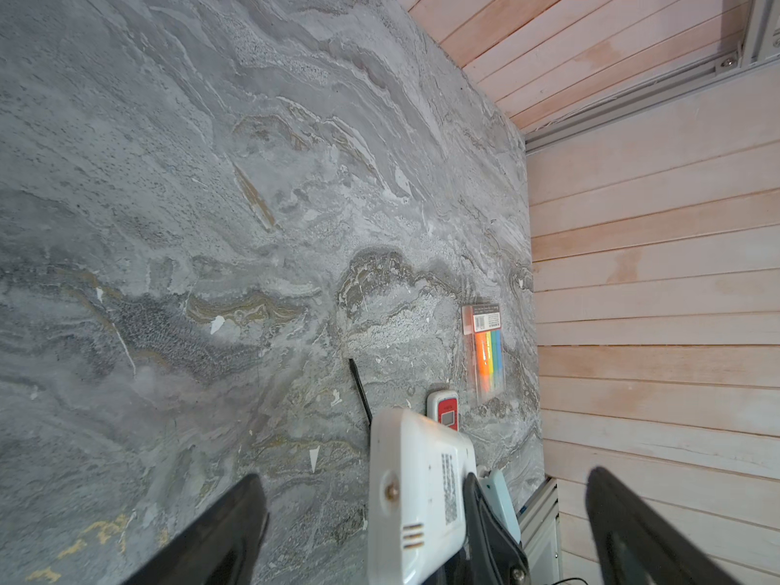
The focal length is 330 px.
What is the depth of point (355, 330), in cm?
32.6
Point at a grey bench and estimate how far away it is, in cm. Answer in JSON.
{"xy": [168, 228], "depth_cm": 21.3}
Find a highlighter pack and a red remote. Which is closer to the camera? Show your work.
Highlighter pack: at (488, 349), depth ≈ 49.9 cm
Red remote: at (444, 407), depth ≈ 40.3 cm
Compare the depths: 40.3 < 49.9
Closer: red remote
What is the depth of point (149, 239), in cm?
20.5
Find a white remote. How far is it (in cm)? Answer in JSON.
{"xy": [417, 486], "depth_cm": 12.3}
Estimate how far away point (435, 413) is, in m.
0.390
